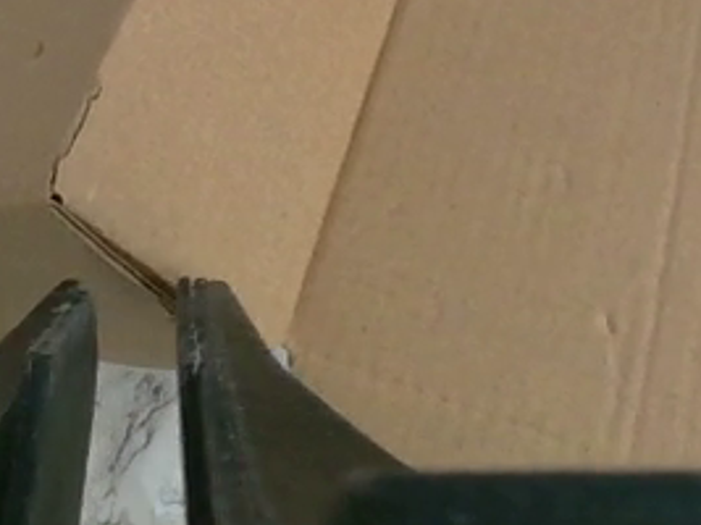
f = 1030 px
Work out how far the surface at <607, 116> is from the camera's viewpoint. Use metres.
0.200 metres

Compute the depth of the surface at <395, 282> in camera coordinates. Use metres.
0.185 metres

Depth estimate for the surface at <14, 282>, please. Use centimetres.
17.1 centimetres

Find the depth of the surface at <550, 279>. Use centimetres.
18.7 centimetres

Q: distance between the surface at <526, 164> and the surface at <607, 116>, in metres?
0.019 metres

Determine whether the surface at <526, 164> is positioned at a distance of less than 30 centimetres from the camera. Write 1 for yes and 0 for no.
1

